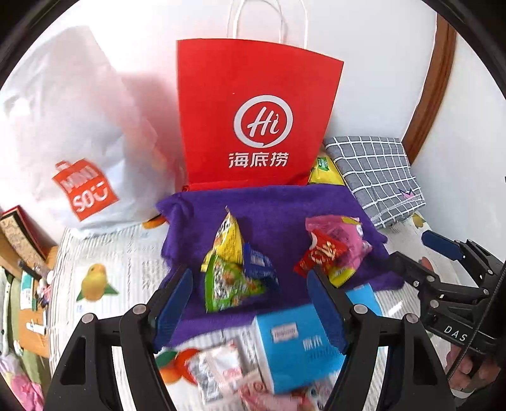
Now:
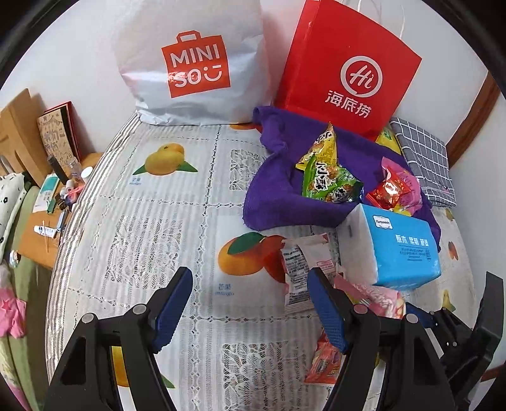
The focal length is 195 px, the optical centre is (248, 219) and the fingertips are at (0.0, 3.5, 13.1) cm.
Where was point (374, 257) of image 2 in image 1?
[270, 376]
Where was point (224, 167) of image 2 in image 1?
[138, 286]
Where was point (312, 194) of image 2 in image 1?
[216, 303]
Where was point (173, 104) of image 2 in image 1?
[85, 224]
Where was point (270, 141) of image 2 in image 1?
[169, 249]
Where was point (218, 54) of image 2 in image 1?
[95, 172]
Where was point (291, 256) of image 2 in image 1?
[199, 369]
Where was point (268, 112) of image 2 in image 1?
[170, 205]
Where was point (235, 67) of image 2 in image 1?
[114, 181]
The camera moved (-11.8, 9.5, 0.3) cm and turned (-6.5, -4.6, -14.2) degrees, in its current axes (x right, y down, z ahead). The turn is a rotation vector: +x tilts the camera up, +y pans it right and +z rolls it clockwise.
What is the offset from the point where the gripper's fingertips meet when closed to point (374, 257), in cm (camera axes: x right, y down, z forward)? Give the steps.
Match in image 1: (270, 376)
Lens distortion: too large to triangulate
Depth by eye ≈ 15.0 cm
Right of the camera ≈ 11.5 cm
Down from the camera ≈ 3.4 cm
From the fingertips = (right, down, depth) - fingertips = (11.5, 3.4, 15.0) - (0.0, 3.5, 13.1) = (11.5, -0.1, 1.9) cm
Between the fingers? no
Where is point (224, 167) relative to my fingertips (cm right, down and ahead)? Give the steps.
Match in image 1: (138, 286)
Lens distortion: too large to triangulate
Depth by eye ≈ 24.6 cm
Right of the camera ≈ -3.2 cm
Down from the camera ≈ -6.8 cm
From the fingertips = (right, down, depth) - fingertips = (-3.2, -6.8, 24.6) - (0.0, 3.5, 13.1) = (-3.2, -10.3, 11.5) cm
Between the fingers? no
